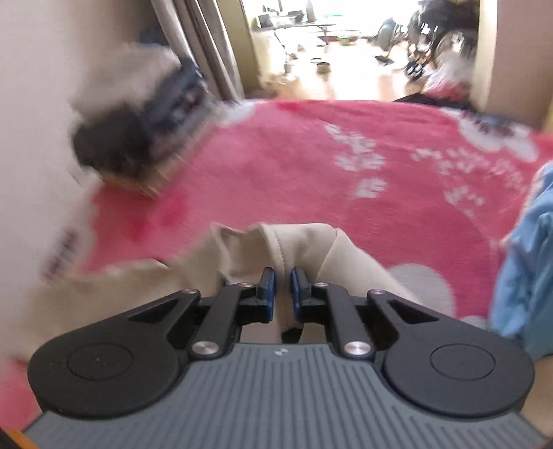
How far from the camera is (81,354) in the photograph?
44 millimetres

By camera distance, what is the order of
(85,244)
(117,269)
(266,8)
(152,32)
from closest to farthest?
(117,269)
(85,244)
(152,32)
(266,8)

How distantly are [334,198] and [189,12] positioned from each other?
141.0 centimetres

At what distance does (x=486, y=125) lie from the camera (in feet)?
1.130

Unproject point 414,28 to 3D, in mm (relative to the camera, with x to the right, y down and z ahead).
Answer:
(902, -1278, 1227)

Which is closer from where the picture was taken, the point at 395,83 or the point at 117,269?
the point at 117,269

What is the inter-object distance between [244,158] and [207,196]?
0.087 metres

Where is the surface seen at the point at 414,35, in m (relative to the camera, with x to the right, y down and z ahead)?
(0.920, -1.255, 1.279)

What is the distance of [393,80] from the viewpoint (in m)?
1.626

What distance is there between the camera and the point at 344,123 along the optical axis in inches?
15.93

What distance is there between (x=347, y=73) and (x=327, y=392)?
7.256 ft

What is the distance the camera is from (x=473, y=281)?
20.6cm

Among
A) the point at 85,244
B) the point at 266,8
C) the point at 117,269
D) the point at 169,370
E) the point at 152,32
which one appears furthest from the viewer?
the point at 266,8

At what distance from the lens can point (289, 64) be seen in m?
1.981

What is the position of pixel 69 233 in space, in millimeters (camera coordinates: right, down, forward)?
(-420, 30, 392)

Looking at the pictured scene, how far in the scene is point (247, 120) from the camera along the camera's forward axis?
47.3cm

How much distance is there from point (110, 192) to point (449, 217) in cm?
56.2

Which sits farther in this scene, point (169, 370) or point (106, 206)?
point (106, 206)

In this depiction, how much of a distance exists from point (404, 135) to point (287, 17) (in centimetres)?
170.7

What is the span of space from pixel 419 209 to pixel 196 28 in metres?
1.452

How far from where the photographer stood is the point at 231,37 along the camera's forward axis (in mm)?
1478

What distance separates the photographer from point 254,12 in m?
1.435

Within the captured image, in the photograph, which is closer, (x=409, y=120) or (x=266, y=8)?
(x=409, y=120)
